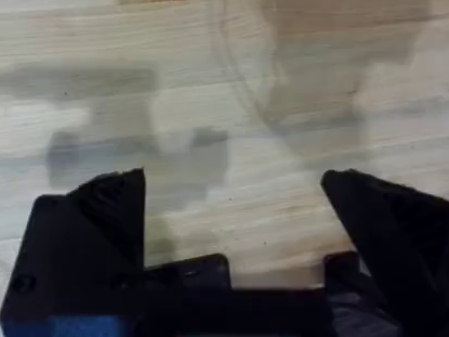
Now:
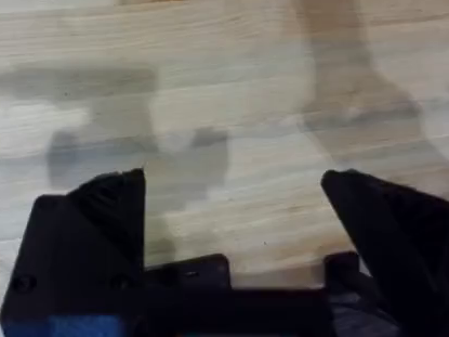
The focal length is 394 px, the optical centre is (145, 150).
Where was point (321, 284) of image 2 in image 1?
[321, 284]
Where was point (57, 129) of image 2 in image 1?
[57, 129]
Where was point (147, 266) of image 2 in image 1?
[147, 265]
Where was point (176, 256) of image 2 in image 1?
[176, 256]
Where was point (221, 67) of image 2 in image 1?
[220, 67]
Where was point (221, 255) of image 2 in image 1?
[220, 254]
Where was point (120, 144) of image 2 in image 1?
[120, 144]
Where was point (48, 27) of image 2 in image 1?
[47, 27]
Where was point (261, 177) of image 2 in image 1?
[260, 176]
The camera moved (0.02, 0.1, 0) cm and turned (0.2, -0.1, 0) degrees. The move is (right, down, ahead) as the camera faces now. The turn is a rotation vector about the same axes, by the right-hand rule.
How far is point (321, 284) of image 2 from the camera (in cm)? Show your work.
Match in image 1: (321, 284)
Lens distortion: small
Without the rotation = (321, 284) rotated by (-0.2, 0.1, 0) degrees = (322, 286)
Disparity in y = 286 - 284 = 2 px, too small to triangulate
Estimated depth ≈ 49.6 cm
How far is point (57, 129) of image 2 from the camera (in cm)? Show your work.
Match in image 1: (57, 129)
Lens distortion: small
Without the rotation = (57, 129) rotated by (-0.2, 0.1, 0) degrees = (58, 130)
Disparity in x = 58 - 57 = 1 px, too small to triangulate
Estimated depth ≈ 41.3 cm
